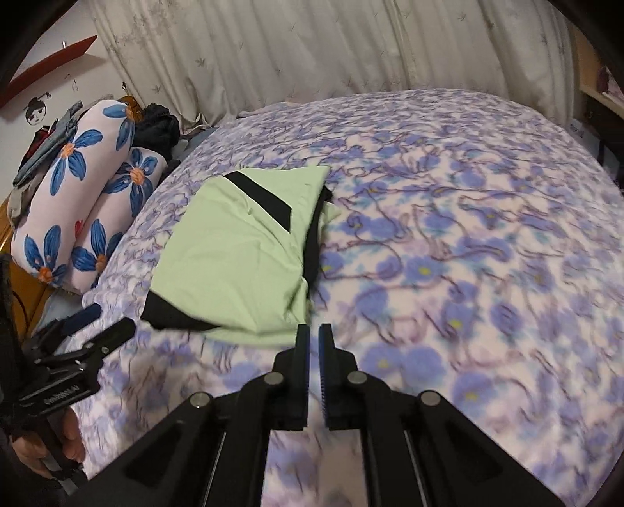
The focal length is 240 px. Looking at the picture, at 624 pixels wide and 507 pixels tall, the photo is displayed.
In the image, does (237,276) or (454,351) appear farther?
(237,276)

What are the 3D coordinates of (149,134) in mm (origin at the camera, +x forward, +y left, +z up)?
(700, 680, 558)

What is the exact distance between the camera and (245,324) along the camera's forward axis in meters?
0.241

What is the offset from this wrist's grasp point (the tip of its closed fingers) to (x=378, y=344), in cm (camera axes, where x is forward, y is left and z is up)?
(8.9, -6.3, -3.7)

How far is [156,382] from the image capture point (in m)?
0.243

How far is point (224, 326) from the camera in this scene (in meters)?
0.255

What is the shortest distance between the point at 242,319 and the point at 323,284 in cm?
10.1

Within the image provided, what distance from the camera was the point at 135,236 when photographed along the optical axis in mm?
506

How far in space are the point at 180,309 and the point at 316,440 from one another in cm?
22.1

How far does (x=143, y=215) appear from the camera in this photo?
562 millimetres

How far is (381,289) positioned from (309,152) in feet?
1.207

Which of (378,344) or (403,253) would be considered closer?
(378,344)

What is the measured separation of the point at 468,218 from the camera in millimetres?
273

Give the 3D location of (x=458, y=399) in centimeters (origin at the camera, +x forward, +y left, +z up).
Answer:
(16.0, -13.0, -11.7)

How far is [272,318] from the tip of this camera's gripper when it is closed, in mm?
116

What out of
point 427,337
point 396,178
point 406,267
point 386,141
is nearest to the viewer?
point 427,337

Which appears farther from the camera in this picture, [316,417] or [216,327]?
[216,327]

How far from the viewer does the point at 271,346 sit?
0.806 feet

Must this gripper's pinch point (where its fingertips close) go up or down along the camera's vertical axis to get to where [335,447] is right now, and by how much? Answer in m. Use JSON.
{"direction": "down", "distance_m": 0.120}

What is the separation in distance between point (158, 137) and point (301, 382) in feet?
3.611

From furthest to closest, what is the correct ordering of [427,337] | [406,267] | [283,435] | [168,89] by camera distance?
[168,89], [406,267], [427,337], [283,435]

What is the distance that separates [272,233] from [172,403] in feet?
0.832

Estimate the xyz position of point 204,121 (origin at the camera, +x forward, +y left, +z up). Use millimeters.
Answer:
(1007, 579, 792)

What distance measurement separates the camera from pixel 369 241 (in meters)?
0.298

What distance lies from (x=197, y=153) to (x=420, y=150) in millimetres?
785

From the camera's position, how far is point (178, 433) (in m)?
0.053

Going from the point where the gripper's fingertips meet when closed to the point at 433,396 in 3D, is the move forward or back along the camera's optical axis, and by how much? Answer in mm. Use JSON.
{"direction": "back", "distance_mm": 66}
